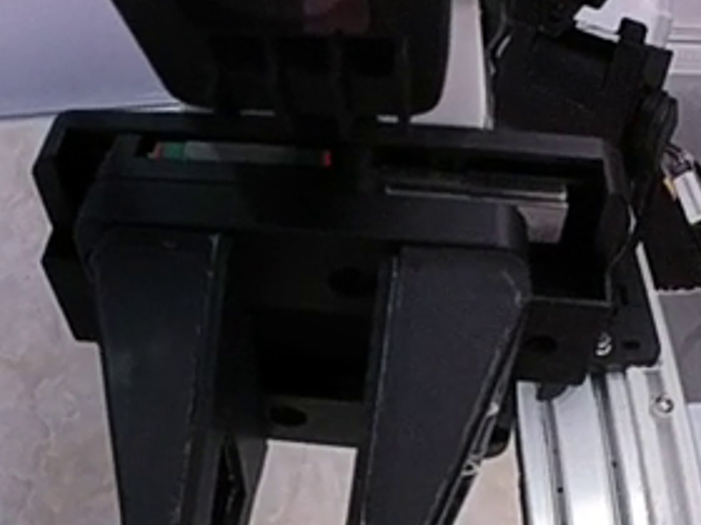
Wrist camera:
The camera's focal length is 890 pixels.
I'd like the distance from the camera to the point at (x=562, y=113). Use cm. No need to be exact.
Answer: roughly 41 cm
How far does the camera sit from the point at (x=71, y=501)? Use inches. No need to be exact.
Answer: roughly 16 in
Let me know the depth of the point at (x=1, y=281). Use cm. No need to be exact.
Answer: roughly 50 cm
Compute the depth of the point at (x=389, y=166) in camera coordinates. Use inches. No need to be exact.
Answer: roughly 6 in
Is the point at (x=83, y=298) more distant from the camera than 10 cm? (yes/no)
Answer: yes
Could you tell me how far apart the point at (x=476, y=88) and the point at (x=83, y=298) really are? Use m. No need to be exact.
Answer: roughly 0.08 m
